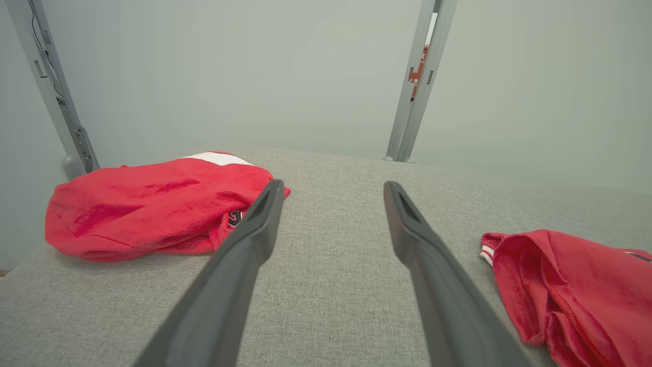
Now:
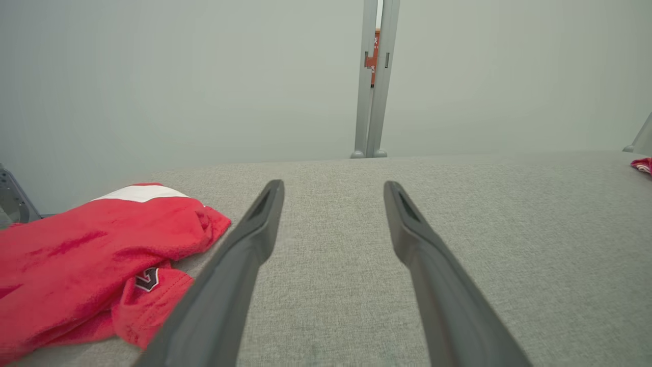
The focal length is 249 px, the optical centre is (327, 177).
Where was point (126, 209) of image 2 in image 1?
[210, 168]
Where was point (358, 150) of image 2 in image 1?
[389, 155]
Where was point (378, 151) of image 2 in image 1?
[407, 159]
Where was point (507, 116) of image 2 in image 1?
[538, 145]
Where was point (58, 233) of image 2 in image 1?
[163, 176]
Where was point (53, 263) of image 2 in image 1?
[166, 195]
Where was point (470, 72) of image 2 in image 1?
[508, 98]
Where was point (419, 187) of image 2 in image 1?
[446, 191]
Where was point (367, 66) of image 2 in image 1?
[410, 79]
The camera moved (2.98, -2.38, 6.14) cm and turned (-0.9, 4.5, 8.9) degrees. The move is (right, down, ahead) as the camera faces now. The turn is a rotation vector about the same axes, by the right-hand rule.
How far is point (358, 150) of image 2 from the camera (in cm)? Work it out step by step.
In image 1: (389, 155)
Lens distortion: small
Without the rotation = (389, 155) rotated by (0.9, -4.5, -8.9) degrees = (364, 144)
Parallax in x = 364 - 358 = 6 px, too small to triangulate
Estimated depth ≈ 72.8 cm
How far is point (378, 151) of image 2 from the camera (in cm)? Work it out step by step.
In image 1: (407, 159)
Lens distortion: small
Without the rotation = (407, 159) rotated by (0.9, -4.5, -8.9) degrees = (382, 145)
Parallax in y = 145 - 151 = -6 px, too small to triangulate
Estimated depth ≈ 73.7 cm
